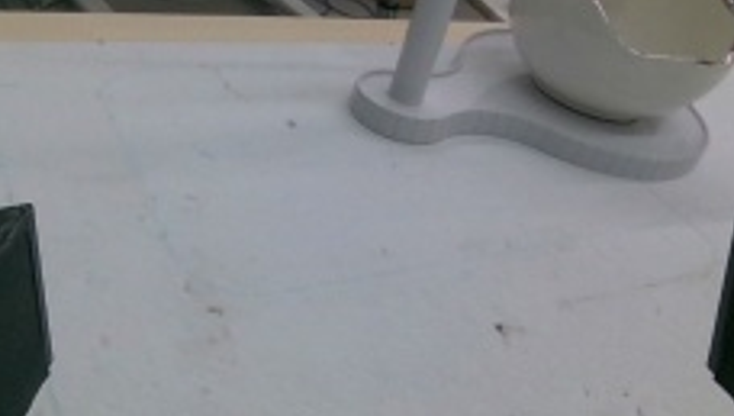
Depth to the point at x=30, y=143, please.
29.9 cm
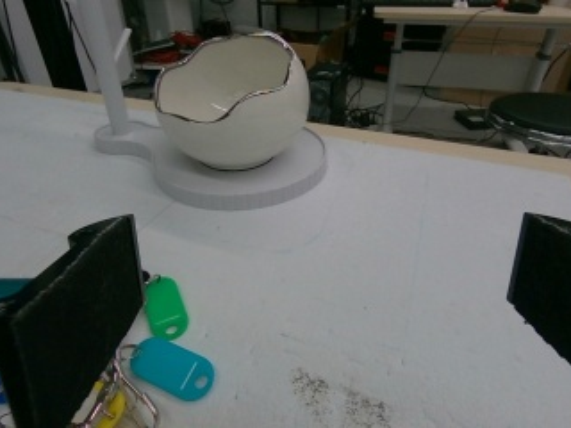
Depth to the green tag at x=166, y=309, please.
22.5 cm
